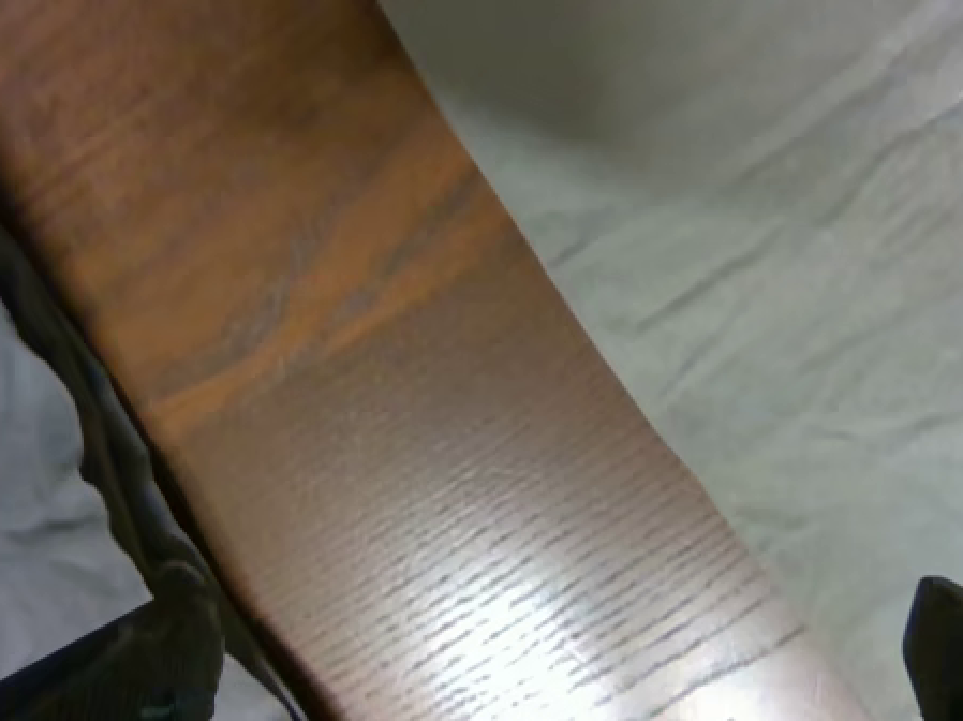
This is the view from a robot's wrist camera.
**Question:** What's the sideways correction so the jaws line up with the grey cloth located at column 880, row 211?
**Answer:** 8.9 cm right

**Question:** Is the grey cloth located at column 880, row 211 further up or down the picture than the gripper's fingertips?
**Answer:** Up

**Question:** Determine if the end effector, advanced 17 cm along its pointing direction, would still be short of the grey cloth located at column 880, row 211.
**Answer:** No

